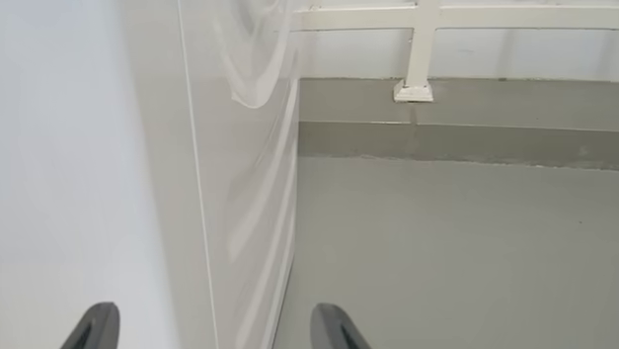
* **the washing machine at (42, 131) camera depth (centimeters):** 17.0
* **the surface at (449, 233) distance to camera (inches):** 32.9
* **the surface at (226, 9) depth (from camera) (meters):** 0.267
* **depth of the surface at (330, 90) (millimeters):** 1198
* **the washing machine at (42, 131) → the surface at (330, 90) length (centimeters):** 105.1
